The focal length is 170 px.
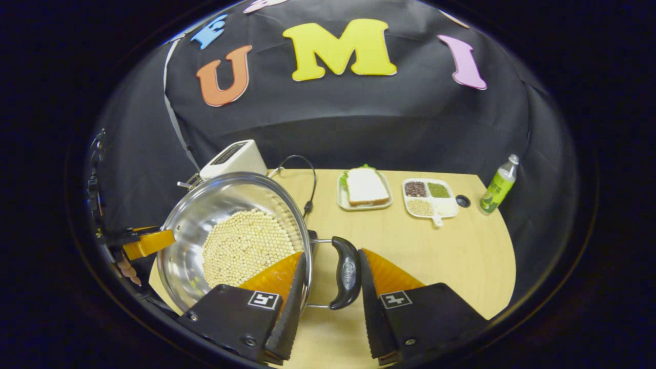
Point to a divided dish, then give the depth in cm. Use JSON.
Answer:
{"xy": [429, 197], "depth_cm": 41.4}

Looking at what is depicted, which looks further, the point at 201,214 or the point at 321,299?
the point at 321,299

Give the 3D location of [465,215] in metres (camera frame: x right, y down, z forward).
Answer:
(0.393, 0.085, 0.352)

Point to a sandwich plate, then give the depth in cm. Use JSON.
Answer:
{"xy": [364, 189], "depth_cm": 44.2}

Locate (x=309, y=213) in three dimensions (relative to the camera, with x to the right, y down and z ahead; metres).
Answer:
(-0.053, 0.075, 0.453)

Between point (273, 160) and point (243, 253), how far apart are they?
0.58 meters

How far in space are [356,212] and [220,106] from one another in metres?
0.74

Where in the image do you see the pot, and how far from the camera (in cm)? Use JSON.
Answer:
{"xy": [236, 230], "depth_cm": 23.8}

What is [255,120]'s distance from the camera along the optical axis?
576 millimetres

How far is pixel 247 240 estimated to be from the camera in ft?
0.74

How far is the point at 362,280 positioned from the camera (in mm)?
98

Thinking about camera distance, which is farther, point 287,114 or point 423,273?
point 287,114

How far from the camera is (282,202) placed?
0.21 m

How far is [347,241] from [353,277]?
40mm

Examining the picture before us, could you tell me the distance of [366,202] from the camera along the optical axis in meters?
0.42

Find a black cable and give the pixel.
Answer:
(309, 206)

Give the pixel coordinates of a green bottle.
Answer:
[497,185]

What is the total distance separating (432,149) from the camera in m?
0.57

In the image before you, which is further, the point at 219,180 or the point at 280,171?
the point at 280,171

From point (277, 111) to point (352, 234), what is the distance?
552 mm

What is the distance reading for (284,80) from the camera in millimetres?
460

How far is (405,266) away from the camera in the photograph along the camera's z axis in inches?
11.55
